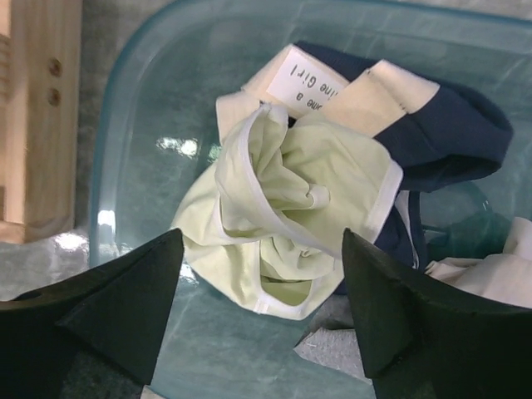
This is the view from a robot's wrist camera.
<question>Seen in the photo, is the underwear seen at 283,216 positioned left or right of the blue tub seen at 125,141?
a: left
b: right</question>
<answer>b</answer>
<question>With the underwear seen at 283,216 as the fixed target, is the blue tub seen at 125,141 moved down or up in the image?
a: down
b: up</question>
<answer>a</answer>
